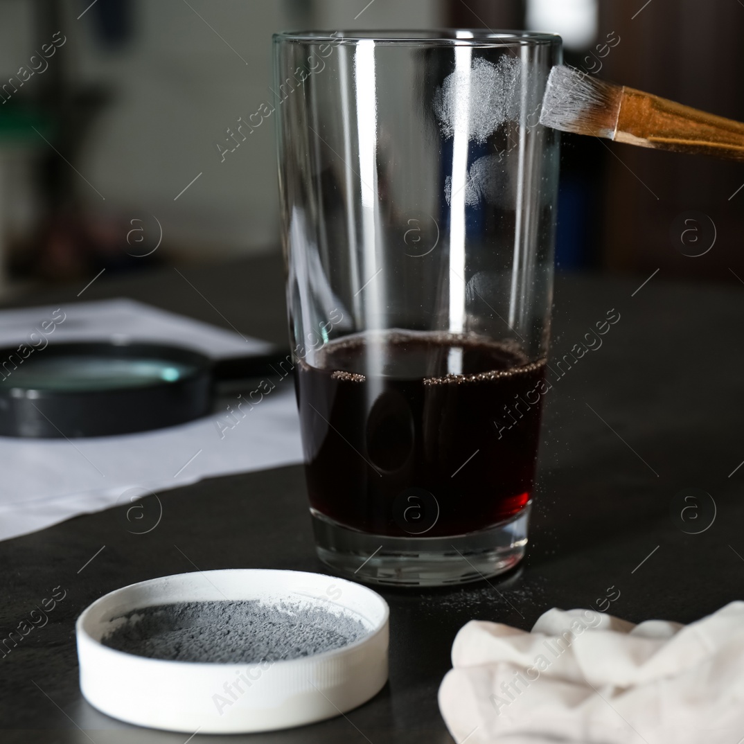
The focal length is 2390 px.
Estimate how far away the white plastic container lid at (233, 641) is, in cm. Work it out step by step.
Opposite edges: (77, 651), (388, 651)
Actual size: about 7.3 cm
Apparent size = 388 - 77 = 311 px
Distance = focal length * actual size / apparent size = 2390 * 7.3 / 311 = 56.1 cm
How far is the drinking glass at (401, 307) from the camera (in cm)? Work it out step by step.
Opposite edges: (415, 31), (415, 586)
Actual size: about 14.8 cm
Apparent size = 586 - 31 = 555 px
Distance = focal length * actual size / apparent size = 2390 * 14.8 / 555 = 63.7 cm
